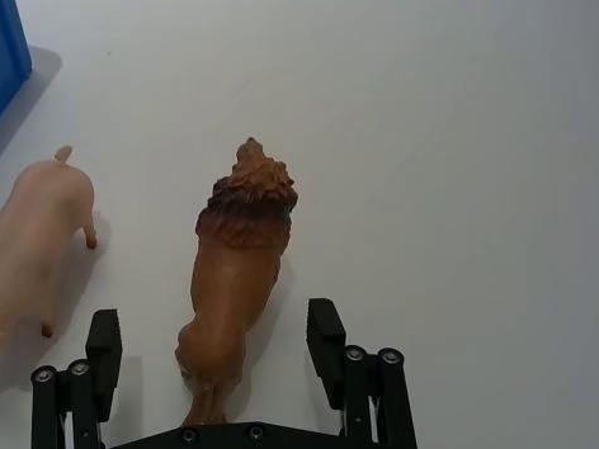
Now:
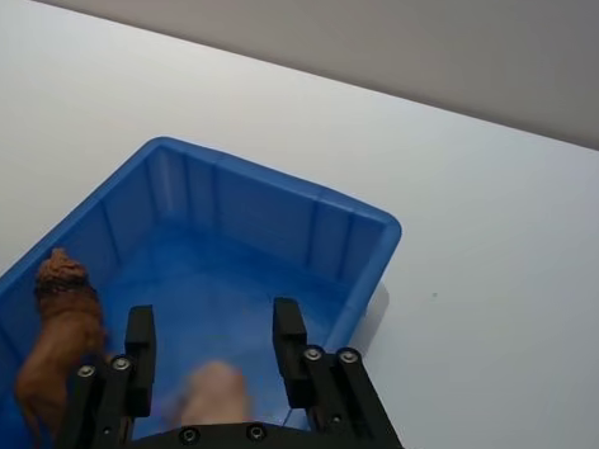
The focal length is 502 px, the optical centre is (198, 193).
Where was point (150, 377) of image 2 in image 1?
on the gripper
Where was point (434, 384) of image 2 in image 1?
[98, 126]
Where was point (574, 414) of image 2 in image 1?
[225, 123]
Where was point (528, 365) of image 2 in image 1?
[191, 95]
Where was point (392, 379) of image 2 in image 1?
[55, 131]
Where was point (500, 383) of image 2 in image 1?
[163, 113]
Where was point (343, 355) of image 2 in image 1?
on the gripper
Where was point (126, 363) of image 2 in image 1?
on the gripper
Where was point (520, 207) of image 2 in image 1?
out of view
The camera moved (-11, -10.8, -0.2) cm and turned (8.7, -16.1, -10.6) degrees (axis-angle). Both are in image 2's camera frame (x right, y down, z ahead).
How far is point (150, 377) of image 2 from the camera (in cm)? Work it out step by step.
In image 1: it moves with the camera, so can't triangulate
Estimated depth ≈ 14.7 cm
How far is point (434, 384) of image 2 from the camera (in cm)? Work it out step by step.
In image 1: (98, 126)
Lens distortion: small
Corrected for the turn = (98, 126) rotated by (-8.7, 16.1, 10.6) degrees = (247, 199)
Shift in x = 247 - 434 = -187 px
Pixels from centre = 247 - 198 = 49 px
Depth = (focal length × move right - pixels from centre × move ahead) / shift = (502 × (-11) - 49 × (-0.2)) / (-187) = (-5522 - (-9.8)) / (-187) = -5512.2 / (-187) = 29.5 cm
